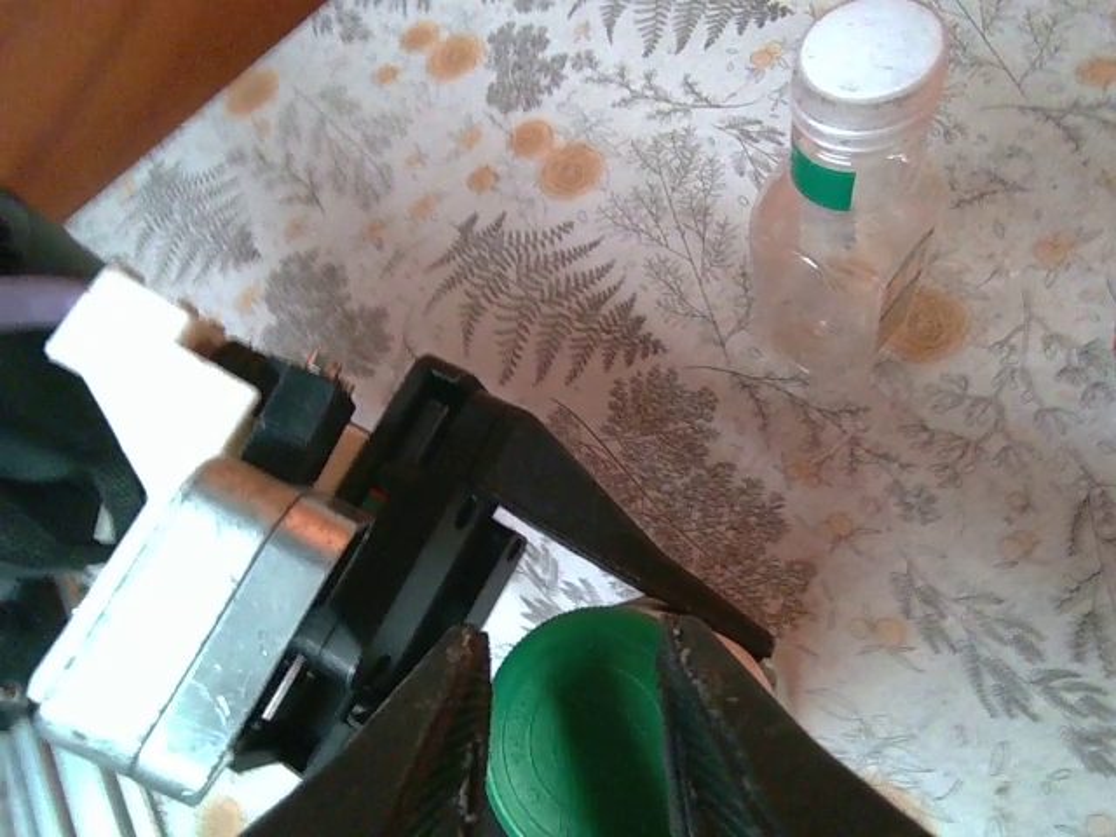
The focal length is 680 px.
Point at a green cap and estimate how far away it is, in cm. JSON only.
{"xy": [579, 750], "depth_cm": 10.3}
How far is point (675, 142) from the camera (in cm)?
39.3
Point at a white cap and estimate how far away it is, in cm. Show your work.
Pixel: (869, 74)
Opposite edges: (796, 74), (944, 74)
Apparent size = 944 - 796 = 148 px
Actual size: about 3.8 cm
Distance from the camera = focal length * actual size / apparent size = 680 * 3.8 / 148 = 17.5 cm
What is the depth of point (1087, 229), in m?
0.31
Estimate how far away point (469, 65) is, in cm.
46.5
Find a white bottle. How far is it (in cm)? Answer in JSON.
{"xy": [846, 217], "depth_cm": 22.1}
